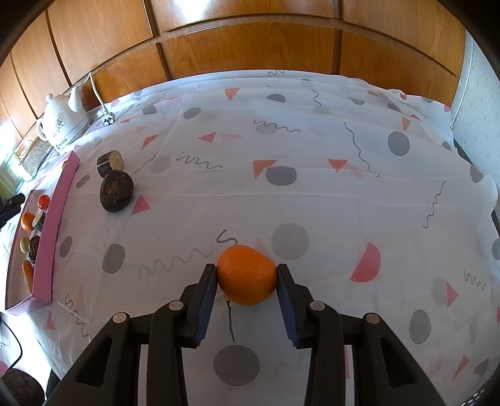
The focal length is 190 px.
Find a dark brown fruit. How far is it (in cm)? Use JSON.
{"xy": [117, 186], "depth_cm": 17.7}
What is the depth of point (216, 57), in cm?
31.1
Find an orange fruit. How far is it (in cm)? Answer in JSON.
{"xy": [247, 275], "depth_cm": 10.6}
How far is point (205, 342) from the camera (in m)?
0.11
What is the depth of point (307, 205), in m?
0.17
